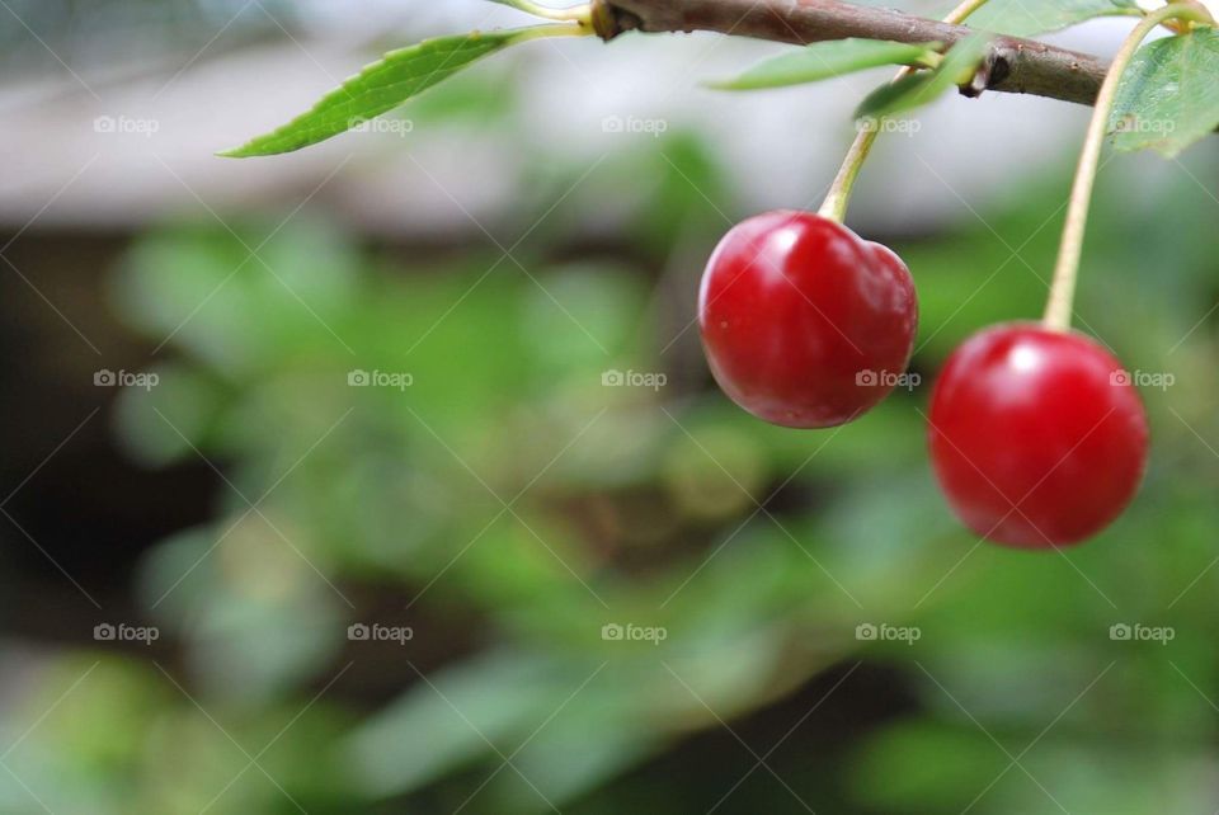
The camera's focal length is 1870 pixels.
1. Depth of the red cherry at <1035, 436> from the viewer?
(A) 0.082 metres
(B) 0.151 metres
B
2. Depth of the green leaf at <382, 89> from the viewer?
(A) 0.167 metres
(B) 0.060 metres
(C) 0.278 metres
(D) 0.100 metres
A
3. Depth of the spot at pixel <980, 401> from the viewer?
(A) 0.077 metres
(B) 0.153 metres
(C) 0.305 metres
B
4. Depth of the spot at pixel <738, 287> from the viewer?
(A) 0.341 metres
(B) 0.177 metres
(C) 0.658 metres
B
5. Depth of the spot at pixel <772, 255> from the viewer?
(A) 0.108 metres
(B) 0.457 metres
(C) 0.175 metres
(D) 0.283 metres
C
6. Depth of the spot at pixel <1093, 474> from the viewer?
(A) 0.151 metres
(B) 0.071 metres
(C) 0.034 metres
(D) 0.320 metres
A
